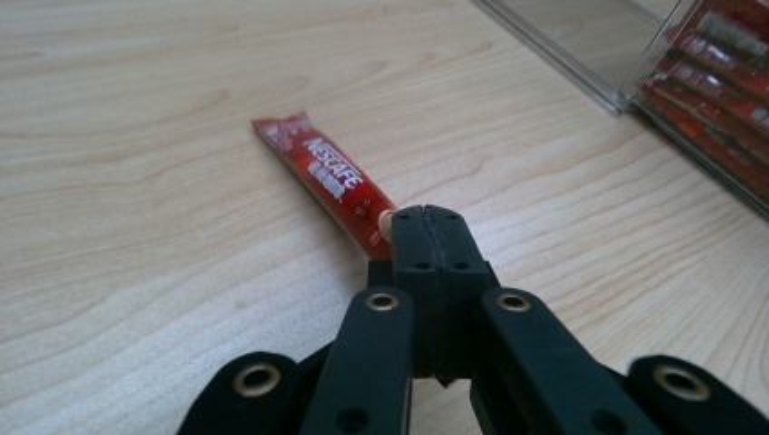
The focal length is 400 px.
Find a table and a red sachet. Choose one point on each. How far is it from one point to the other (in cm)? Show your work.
Table: pixel (136, 272), depth ≈ 13.1 cm
Red sachet: pixel (329, 182), depth ≈ 14.0 cm
Gap across the image ≈ 7.0 cm
Depth gap = 14.0 − 13.1 = 0.9 cm
Straight-line distance = √(gap across the image² + depth gap²) = √(7.0² + 0.9²) = 7.1 cm
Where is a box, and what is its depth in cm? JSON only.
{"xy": [635, 82], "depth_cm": 21.4}
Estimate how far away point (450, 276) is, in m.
0.08
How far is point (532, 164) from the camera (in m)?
0.19
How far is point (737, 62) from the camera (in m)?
0.18
